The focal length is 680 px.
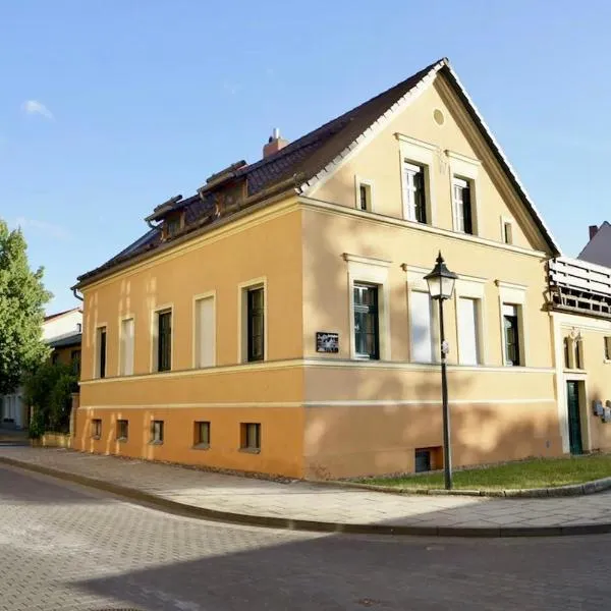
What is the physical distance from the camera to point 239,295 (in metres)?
17.0

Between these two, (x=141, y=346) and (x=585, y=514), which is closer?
(x=585, y=514)

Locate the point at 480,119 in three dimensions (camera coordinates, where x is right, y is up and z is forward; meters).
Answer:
(5.07, 5.40, 19.77)

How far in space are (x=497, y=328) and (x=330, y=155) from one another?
7188mm

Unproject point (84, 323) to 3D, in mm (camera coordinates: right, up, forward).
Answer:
(-8459, -681, 25984)

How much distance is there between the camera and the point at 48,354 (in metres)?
35.2

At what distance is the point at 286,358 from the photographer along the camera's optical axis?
49.8 ft

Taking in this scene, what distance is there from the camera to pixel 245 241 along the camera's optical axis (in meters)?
17.0

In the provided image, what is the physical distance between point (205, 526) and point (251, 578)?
3.60 metres

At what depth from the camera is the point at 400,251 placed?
17234mm

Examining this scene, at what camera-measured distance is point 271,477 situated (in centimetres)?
1494

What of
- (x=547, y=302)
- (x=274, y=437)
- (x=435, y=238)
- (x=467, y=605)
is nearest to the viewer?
(x=467, y=605)

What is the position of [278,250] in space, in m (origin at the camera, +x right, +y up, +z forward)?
(-0.63, 1.29, 15.87)

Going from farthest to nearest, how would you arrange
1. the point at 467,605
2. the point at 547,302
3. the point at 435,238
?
the point at 547,302
the point at 435,238
the point at 467,605

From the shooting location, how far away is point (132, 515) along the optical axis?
11289 mm

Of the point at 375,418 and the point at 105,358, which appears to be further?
the point at 105,358

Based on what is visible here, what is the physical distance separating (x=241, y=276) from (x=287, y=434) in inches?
169

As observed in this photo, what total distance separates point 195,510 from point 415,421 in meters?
6.93

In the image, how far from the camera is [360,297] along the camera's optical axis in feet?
53.9

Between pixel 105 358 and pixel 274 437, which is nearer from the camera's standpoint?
pixel 274 437

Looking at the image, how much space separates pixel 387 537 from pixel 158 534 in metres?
3.21

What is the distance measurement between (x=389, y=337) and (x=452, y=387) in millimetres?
2639

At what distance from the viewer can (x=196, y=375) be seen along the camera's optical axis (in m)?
18.4
